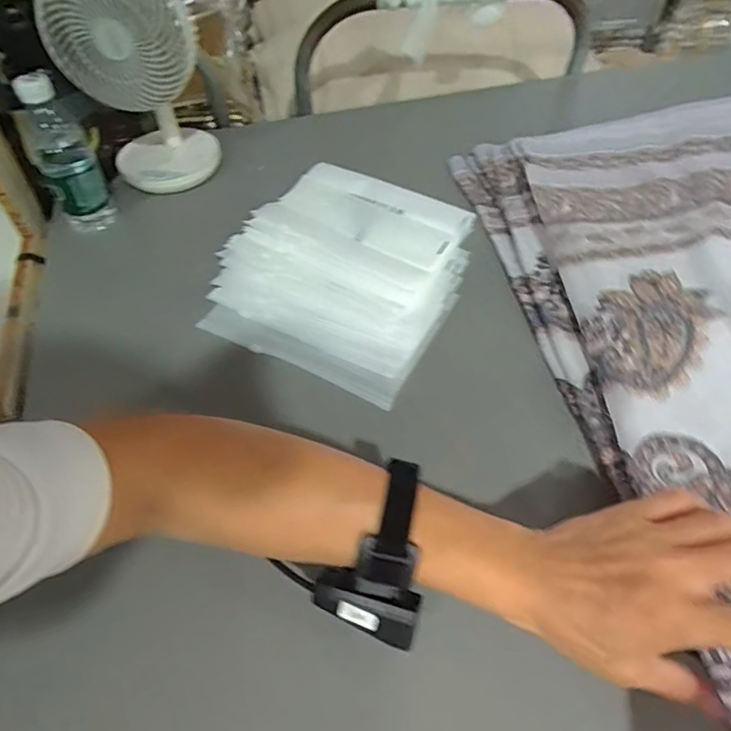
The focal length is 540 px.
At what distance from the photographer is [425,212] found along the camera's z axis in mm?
644

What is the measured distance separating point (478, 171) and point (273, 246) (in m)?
0.306

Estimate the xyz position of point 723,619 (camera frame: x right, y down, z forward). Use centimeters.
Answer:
(18.2, 12.8, 27.9)

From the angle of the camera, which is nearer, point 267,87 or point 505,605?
point 505,605

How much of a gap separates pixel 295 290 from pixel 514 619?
37.9cm

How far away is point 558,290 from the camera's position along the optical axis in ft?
1.859

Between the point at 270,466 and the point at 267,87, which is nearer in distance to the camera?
the point at 270,466

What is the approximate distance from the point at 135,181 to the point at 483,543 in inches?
24.68

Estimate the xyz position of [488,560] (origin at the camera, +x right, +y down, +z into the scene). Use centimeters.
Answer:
(7.4, 11.6, 32.6)

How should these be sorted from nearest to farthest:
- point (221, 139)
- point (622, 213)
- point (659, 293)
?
point (659, 293) < point (622, 213) < point (221, 139)

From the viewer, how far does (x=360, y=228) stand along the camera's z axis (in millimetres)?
639

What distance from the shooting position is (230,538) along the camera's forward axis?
0.311 m

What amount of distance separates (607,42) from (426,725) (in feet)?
6.738

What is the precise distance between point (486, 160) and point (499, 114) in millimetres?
258

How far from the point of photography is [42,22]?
0.558m

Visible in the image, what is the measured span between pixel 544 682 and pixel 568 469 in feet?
0.523

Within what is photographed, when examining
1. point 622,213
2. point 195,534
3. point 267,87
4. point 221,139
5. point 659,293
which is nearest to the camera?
point 195,534

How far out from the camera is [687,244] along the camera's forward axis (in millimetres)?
564

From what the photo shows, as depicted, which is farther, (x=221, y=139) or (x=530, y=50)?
(x=530, y=50)

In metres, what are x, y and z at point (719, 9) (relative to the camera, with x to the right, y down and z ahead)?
(1.264, -1.272, 1.875)

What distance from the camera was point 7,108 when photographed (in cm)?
63.8

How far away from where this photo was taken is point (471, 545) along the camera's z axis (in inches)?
12.87

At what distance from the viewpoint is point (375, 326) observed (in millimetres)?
542
